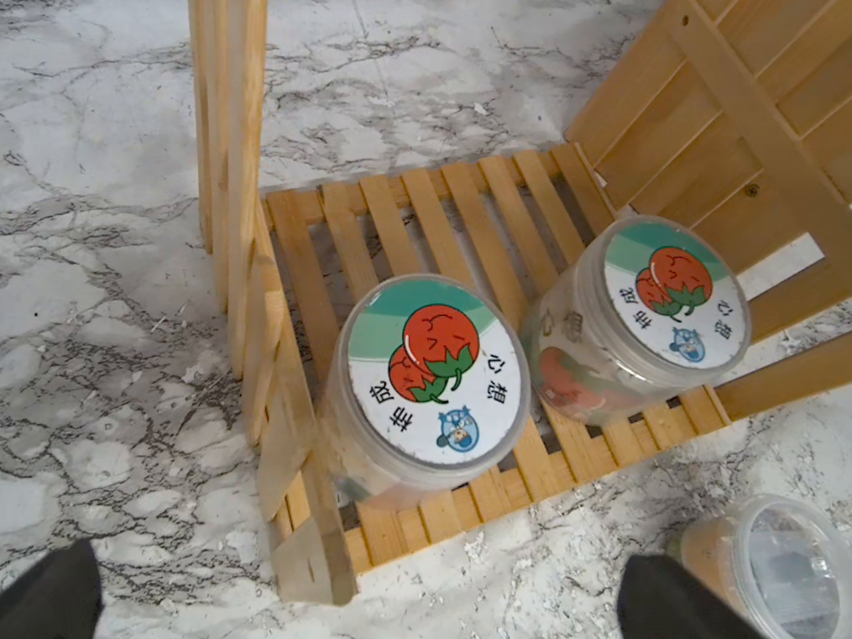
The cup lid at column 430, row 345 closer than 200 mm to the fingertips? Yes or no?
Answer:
yes
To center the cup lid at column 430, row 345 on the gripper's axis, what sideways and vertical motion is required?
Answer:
right 31 mm, down 49 mm
